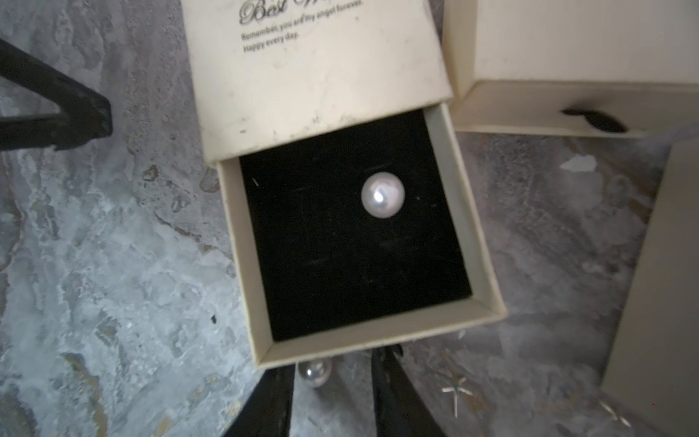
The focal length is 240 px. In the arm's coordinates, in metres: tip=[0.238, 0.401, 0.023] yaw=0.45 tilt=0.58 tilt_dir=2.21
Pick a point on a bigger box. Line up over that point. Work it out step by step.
Bigger box: pixel (307, 69)
Where the gripper would land: (339, 345)
Error right in the image ≈ -0.009 m
Error up in the image ≈ 0.098 m
Image right, in the arm's axes = (cos(yaw), sin(yaw)) = (cos(0.45), sin(0.45)) = (0.900, 0.435)
Image up, in the arm's axes = (-sin(yaw), cos(yaw)) = (-0.435, 0.900)
Move = error right × image right + error up × image up = -0.009 × (0.900, 0.435) + 0.098 × (-0.435, 0.900) = (-0.051, 0.084) m
Goal = tip + move = (0.238, 0.401) + (-0.051, 0.084) = (0.187, 0.485) m
Length of the move = √((-0.051)² + 0.084²) = 0.098 m
Lined up already (within 0.02 m)? 0.098 ≥ 0.02, so no
